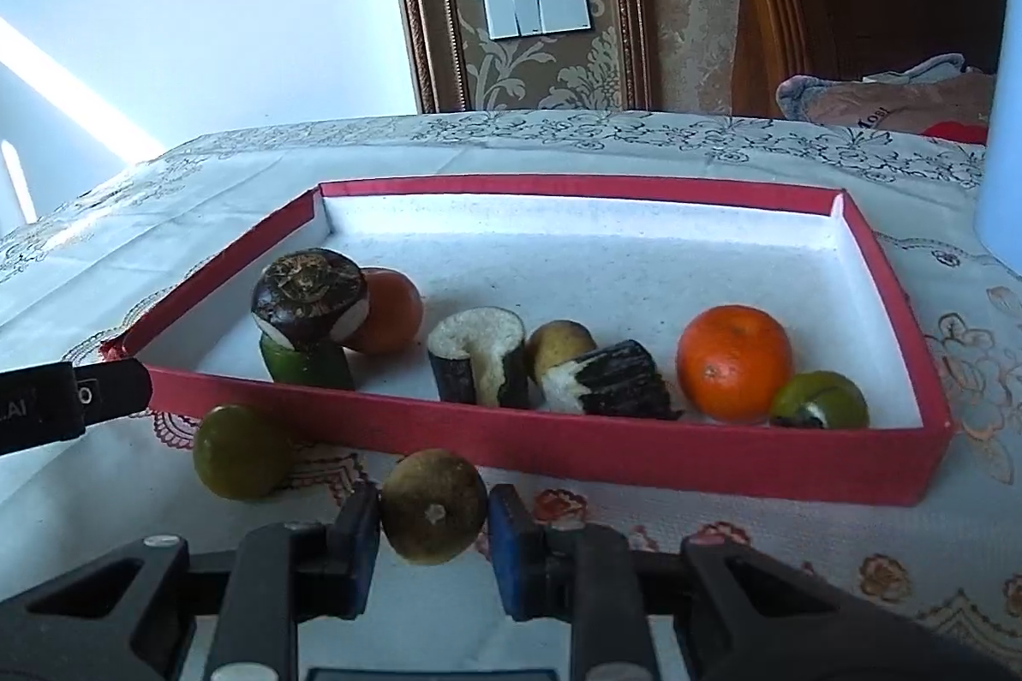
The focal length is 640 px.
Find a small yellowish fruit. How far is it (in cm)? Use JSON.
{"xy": [560, 348], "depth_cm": 21.7}
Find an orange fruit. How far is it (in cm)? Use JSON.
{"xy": [391, 311], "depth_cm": 26.5}
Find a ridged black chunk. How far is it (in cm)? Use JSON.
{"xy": [614, 382], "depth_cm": 18.7}
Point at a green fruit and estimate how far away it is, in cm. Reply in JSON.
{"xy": [821, 401], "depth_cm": 16.4}
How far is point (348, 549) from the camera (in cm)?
9.7
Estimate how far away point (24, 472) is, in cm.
24.2
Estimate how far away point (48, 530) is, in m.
0.209
